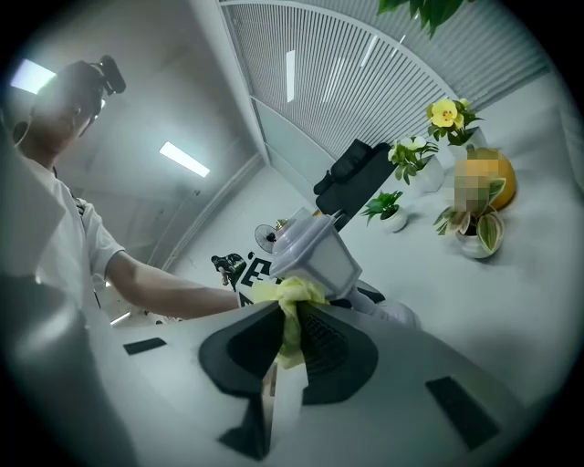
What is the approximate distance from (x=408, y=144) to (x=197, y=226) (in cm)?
425.9

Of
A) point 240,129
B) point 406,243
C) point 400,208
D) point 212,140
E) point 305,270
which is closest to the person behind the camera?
point 305,270

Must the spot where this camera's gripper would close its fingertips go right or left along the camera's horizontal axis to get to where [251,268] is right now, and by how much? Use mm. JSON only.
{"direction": "left", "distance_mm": 48}

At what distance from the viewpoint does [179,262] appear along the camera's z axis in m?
3.546

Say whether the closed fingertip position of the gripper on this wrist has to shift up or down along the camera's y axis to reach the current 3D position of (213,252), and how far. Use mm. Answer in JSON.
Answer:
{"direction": "down", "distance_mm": 495}

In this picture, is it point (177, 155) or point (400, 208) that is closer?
point (400, 208)

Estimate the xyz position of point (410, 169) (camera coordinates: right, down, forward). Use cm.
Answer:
(26.1, -13.9, 23.0)

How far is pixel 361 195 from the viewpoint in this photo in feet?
2.851

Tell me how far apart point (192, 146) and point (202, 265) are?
308.2 cm

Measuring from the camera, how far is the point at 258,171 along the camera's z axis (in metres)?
3.485

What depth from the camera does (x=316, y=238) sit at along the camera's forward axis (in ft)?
0.308

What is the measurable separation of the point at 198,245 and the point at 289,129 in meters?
3.732

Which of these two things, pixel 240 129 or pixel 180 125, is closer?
pixel 180 125

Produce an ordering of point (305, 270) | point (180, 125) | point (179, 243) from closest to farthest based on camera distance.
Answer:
1. point (305, 270)
2. point (180, 125)
3. point (179, 243)

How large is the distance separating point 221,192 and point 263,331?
381.8cm

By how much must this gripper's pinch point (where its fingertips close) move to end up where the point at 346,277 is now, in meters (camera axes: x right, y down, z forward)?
(0.053, -0.015, 0.001)

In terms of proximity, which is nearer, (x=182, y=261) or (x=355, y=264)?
(x=355, y=264)

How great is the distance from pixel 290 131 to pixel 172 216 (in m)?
3.256

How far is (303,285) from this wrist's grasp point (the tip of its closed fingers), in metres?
0.020

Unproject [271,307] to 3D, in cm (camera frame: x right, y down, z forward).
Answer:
(-1.4, 5.4, 9.1)

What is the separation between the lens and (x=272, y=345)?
0.083 meters

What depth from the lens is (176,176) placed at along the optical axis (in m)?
2.128

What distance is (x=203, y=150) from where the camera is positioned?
2.166 m

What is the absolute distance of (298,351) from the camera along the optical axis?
0.309ft

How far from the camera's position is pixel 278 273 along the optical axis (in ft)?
0.378

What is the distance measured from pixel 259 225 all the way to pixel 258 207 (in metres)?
0.480

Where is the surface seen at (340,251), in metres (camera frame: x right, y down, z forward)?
(0.040, 0.015, 0.107)
